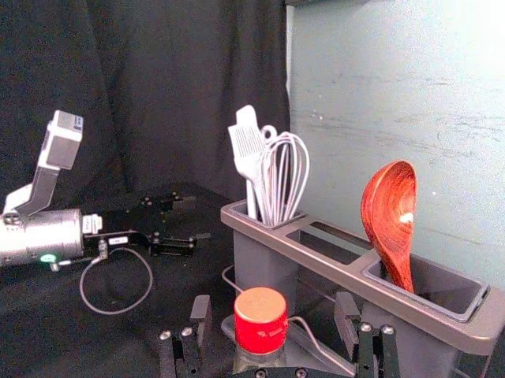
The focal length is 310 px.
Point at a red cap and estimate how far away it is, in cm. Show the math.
Location: (260, 306)
Opposite edges: (234, 320), (286, 320)
Size in pixels = 286 - 234 = 52 px
Actual size ~ 2.8 cm
Depth = focal length * actual size / size in pixels = 310 * 2.8 / 52 = 16.7 cm
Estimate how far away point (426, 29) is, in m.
0.631
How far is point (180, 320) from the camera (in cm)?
38.3
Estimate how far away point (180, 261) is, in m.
0.506
